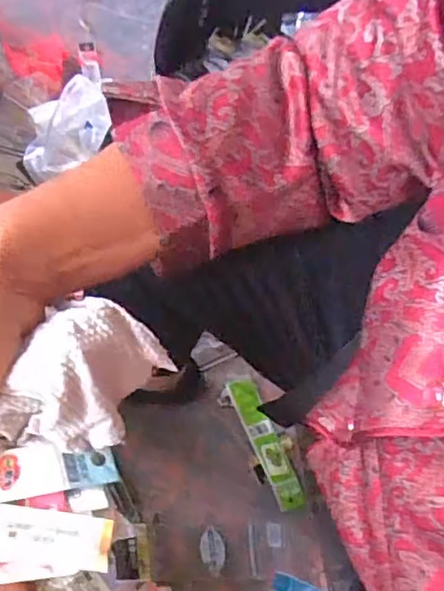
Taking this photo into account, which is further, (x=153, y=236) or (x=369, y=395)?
(x=153, y=236)

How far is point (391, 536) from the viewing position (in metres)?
0.249

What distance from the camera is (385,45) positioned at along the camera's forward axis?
0.277 metres

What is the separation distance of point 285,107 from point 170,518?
519mm

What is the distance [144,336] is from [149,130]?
9.8 cm

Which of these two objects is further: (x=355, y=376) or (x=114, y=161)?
(x=355, y=376)

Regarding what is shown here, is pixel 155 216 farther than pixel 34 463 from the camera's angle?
Yes

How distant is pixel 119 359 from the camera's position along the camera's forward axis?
0.279m

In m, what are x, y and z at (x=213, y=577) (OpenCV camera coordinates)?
(-0.010, 0.335, 0.661)

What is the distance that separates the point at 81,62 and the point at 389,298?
793 mm

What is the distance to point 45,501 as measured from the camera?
0.839ft

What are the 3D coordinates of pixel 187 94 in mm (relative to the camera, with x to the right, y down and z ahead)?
(-19, -96, 305)

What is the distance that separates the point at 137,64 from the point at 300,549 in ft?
2.462

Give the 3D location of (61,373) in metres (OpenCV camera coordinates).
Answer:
(-0.070, 0.034, 0.246)

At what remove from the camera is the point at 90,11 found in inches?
37.79

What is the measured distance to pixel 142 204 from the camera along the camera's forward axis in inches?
11.31

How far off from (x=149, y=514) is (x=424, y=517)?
0.501 metres

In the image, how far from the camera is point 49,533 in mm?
239

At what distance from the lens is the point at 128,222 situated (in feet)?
0.944

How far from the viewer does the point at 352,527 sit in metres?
0.311

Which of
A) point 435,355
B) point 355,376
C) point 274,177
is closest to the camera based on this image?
point 435,355

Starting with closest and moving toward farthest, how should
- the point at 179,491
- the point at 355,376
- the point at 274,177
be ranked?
1. the point at 274,177
2. the point at 355,376
3. the point at 179,491

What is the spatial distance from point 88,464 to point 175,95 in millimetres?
186
